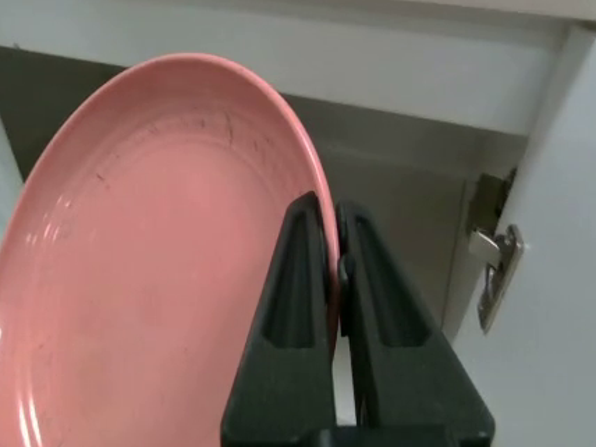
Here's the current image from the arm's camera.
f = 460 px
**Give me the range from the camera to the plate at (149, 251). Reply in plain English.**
It's about 17.1 centimeters away.

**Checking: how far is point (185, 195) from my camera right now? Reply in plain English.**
The depth is 16.4 centimeters.

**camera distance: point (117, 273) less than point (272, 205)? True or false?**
False.

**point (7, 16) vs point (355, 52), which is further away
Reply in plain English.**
I'd go with point (7, 16).

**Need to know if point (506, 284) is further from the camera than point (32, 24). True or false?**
False.

